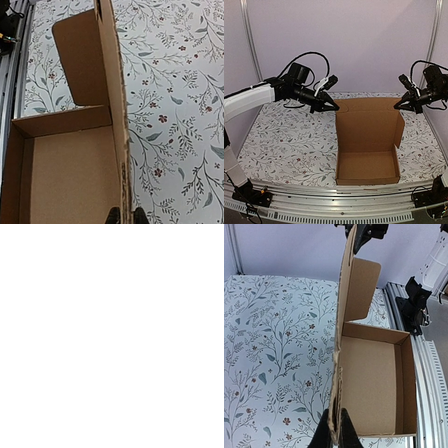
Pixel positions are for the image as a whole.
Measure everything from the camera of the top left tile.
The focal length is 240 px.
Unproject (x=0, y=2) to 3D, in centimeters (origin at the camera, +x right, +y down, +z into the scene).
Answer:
(-30.7, -28.9, 54.2)

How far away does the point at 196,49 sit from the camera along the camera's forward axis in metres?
0.516

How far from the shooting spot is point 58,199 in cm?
36.3

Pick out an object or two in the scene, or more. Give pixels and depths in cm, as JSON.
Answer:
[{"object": "tray", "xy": [67, 194], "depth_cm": 36.6}]

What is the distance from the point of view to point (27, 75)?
1.793 ft

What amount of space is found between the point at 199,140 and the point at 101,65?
0.221 metres

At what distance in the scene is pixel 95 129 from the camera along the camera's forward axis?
16.92 inches

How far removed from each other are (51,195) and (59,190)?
1.5cm

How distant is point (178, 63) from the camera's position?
50.0cm

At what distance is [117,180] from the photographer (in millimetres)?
370

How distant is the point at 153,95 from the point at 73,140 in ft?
0.586

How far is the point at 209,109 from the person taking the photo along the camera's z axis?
42.8cm

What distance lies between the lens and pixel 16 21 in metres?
0.678

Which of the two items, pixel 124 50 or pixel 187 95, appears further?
pixel 124 50

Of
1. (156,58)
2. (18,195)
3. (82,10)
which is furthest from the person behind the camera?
(82,10)

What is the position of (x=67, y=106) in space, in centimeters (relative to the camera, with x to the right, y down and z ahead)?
(-9.0, -1.0, 47.8)

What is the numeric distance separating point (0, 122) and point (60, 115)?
0.578 ft

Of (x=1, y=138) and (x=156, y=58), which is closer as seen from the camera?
(x=1, y=138)
